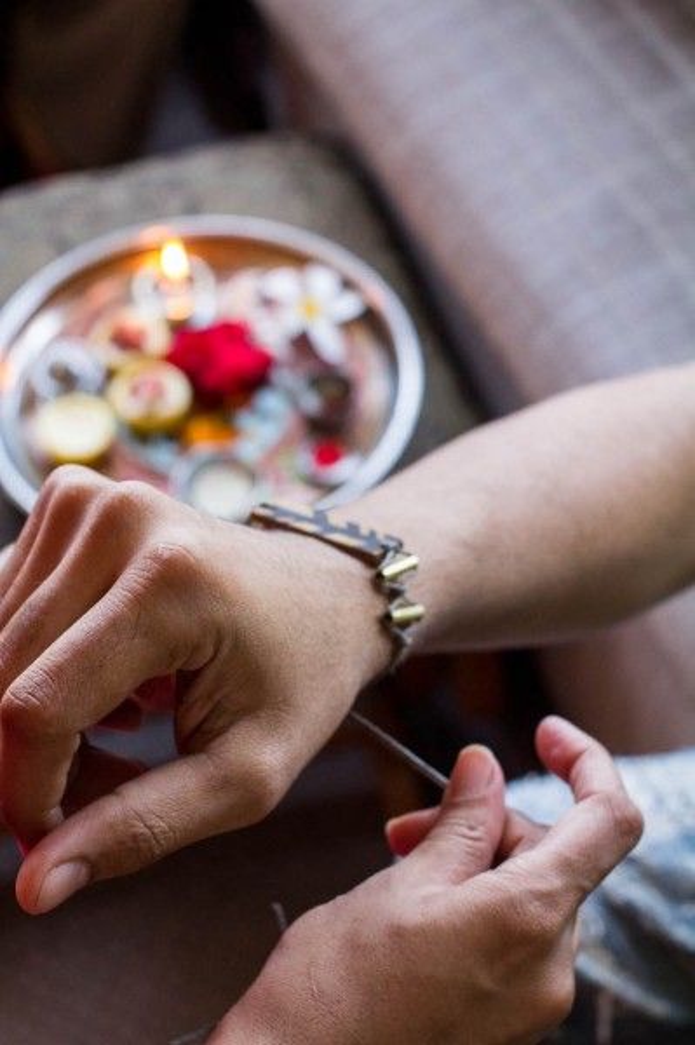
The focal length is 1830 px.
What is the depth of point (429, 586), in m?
0.701
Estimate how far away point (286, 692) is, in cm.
61.7
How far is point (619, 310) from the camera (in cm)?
90.0
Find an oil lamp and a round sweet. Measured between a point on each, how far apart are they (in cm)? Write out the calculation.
Oil lamp: at (176, 286), depth: about 98.1 cm
Round sweet: at (150, 396), depth: about 93.7 cm
Difference in the image plane: about 6.3 cm
Depth difference = 98.1 - 93.7 = 4.4 cm
Distance = sqrt(difference in the image plane^2 + depth difference^2) = sqrt(6.3^2 + 4.4^2) = 7.7 cm
